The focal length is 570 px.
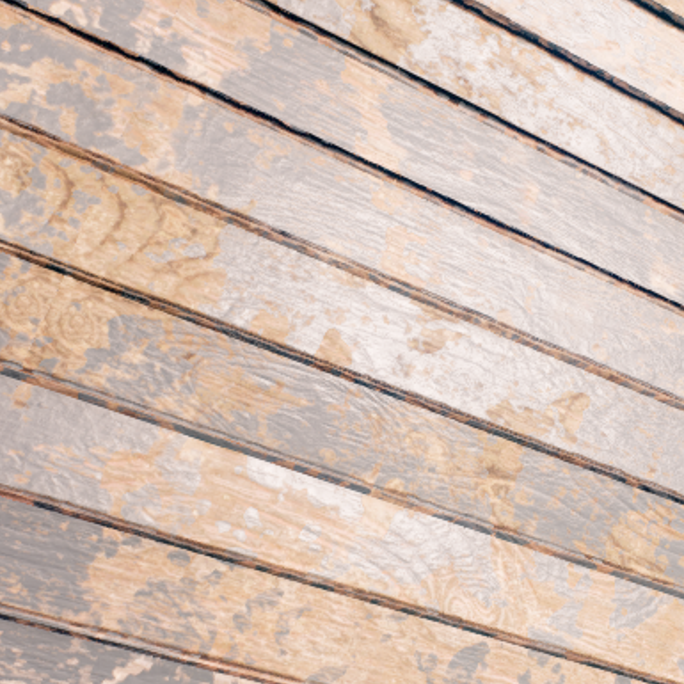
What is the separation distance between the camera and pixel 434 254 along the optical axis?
1.23 meters

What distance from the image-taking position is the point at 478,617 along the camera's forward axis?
121 cm

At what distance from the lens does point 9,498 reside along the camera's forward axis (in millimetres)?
1159

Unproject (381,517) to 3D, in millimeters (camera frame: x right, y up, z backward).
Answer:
(89, -379, -1210)

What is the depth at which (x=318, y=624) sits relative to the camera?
1.19 meters

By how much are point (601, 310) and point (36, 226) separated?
1182 mm

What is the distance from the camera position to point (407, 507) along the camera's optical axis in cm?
122

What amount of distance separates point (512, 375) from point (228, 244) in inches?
26.3

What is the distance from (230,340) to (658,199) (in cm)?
103

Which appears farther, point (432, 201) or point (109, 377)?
point (432, 201)

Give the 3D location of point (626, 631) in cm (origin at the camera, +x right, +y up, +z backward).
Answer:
(67, -68, -124)

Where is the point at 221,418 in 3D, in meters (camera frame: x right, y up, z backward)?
(-0.23, -0.15, -1.18)

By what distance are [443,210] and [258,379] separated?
538mm

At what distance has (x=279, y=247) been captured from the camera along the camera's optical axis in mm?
1212

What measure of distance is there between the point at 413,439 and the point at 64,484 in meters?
0.68

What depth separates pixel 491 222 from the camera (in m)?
1.24

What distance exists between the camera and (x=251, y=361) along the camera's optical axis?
120cm

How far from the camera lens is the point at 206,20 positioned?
3.96ft

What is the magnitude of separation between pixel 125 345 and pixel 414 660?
890 millimetres
